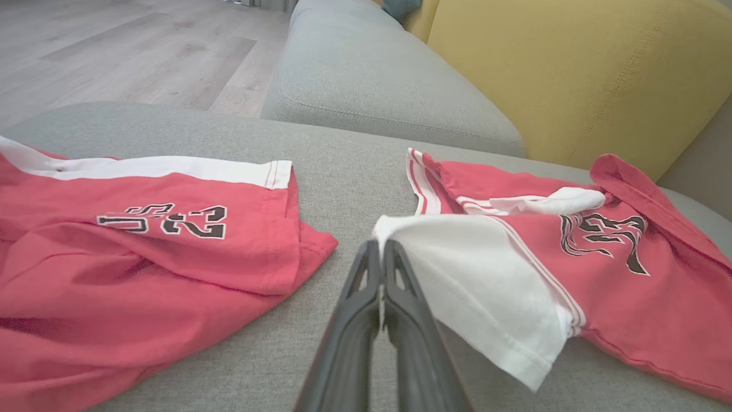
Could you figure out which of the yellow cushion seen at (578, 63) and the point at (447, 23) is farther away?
point at (447, 23)
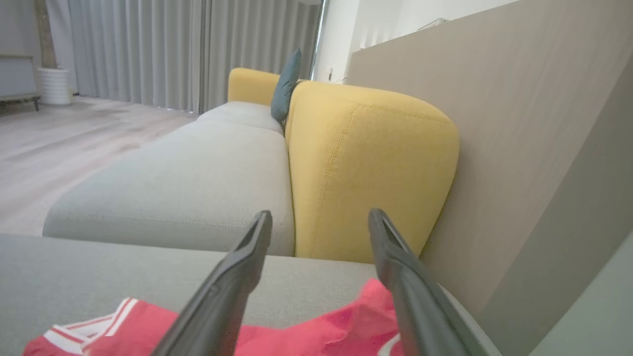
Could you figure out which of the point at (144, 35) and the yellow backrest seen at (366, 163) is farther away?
point at (144, 35)
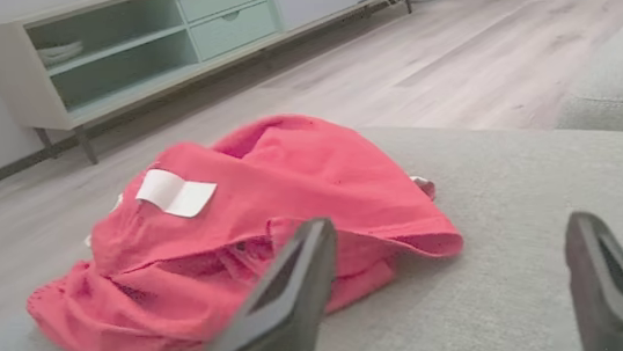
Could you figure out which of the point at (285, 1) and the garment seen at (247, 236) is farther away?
point at (285, 1)
